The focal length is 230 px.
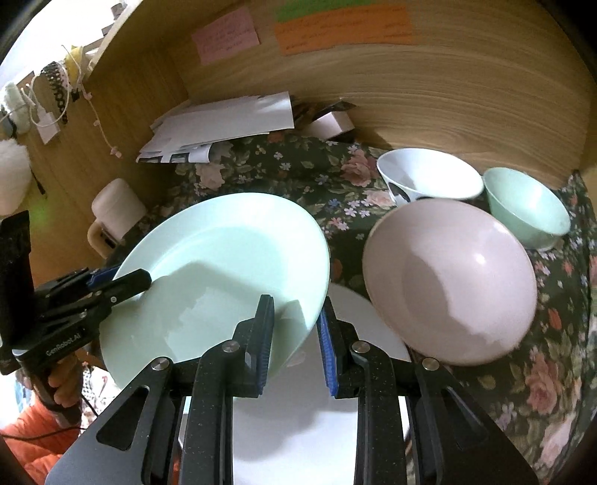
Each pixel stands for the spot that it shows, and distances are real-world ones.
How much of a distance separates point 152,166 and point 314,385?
454 millimetres

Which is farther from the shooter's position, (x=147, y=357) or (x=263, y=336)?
(x=147, y=357)

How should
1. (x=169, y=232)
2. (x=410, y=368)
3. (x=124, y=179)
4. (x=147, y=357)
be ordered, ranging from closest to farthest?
(x=410, y=368), (x=147, y=357), (x=169, y=232), (x=124, y=179)

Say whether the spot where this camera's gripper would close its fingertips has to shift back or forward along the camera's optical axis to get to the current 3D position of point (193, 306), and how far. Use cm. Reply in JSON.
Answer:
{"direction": "forward", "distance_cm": 2.0}

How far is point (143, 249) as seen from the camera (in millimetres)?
180

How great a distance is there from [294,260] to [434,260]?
147 millimetres

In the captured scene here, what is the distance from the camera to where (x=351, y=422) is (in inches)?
5.14

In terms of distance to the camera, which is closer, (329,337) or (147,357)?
(329,337)

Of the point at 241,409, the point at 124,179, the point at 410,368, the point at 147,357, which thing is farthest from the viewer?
the point at 124,179

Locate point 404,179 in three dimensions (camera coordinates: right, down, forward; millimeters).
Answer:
(162, -98, 296)

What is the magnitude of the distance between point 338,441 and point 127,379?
5.99 inches

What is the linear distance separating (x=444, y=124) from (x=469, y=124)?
41mm

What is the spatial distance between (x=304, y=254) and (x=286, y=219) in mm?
35

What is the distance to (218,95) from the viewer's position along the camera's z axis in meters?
0.384

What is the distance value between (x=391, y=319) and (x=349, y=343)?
0.079 meters

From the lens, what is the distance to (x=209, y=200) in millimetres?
189

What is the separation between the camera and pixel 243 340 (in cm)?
8.3

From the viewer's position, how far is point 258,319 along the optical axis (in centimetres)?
9.5

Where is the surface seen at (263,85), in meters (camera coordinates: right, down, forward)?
(-0.051, -0.288, 0.336)

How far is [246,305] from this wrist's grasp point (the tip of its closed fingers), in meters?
0.032

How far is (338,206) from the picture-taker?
29.5cm

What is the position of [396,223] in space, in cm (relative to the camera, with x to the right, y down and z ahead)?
(9.6, -2.2, 19.6)

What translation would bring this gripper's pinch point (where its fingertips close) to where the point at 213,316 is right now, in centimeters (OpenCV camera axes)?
(-5.3, 0.9, 1.2)

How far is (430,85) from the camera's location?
218 millimetres

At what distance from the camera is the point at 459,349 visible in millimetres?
121

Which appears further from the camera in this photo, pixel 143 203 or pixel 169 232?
pixel 143 203

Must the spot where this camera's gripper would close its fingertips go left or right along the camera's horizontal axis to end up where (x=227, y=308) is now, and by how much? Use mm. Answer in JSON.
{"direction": "left", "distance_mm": 44}
